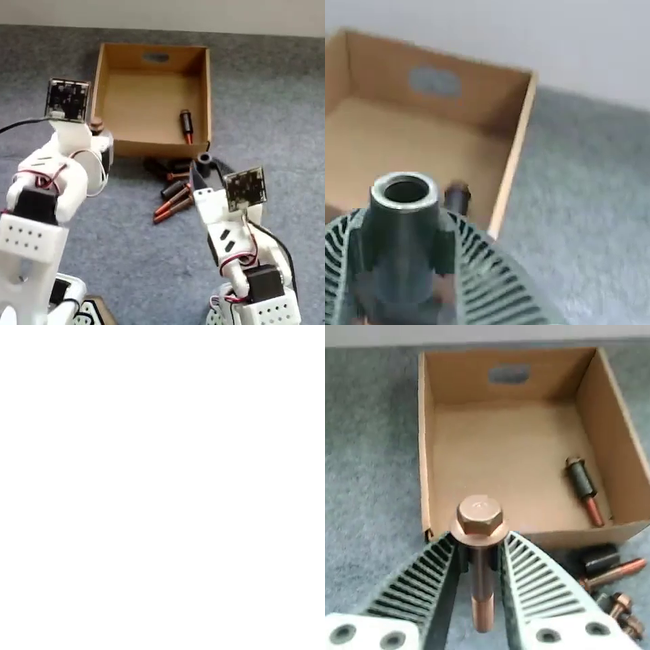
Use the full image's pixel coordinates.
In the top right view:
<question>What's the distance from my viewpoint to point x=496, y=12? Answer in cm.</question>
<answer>~42.6 cm.</answer>
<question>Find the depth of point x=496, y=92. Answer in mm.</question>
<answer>~375 mm.</answer>
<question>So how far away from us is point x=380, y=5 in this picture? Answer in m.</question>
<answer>~0.446 m.</answer>
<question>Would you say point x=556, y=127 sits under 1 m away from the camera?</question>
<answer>Yep.</answer>
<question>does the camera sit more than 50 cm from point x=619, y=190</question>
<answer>Nope.</answer>
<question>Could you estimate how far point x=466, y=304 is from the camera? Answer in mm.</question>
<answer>~89 mm.</answer>
